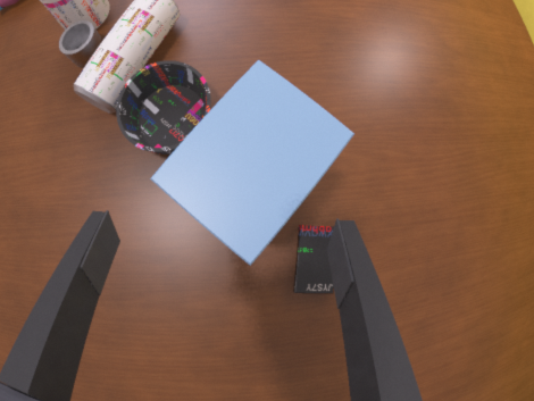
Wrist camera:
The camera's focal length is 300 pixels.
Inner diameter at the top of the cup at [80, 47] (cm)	3.7 cm
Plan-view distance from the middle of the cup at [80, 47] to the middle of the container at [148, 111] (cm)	14.4 cm
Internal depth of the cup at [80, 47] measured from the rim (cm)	3.1 cm
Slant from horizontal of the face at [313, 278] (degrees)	0°
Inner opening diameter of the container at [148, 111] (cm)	8.2 cm
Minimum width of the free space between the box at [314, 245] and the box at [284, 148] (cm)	2.7 cm
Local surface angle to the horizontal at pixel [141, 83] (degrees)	82°
